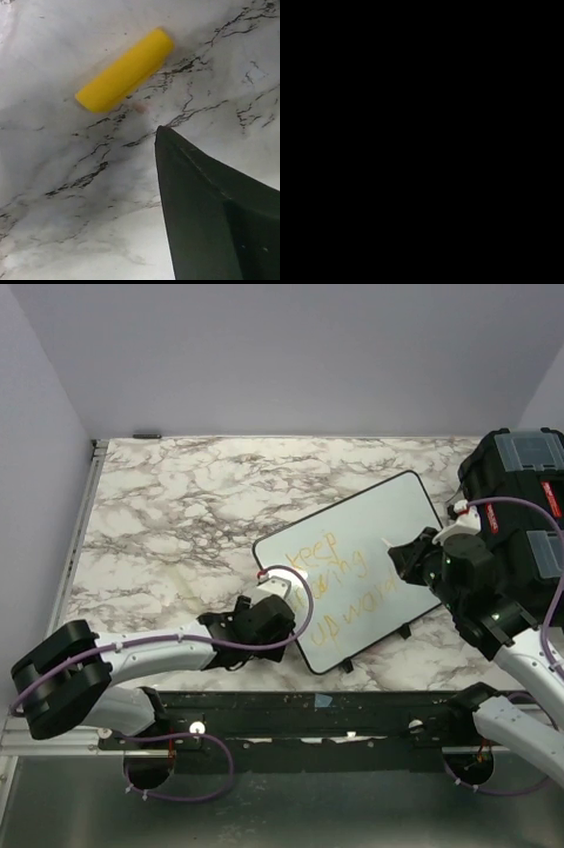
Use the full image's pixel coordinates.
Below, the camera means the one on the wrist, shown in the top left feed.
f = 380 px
Width-wise, the yellow cap at (123,70) comes in at 14 millimetres.
Tip to tip, the yellow cap at (123,70) measures about 44 millimetres.
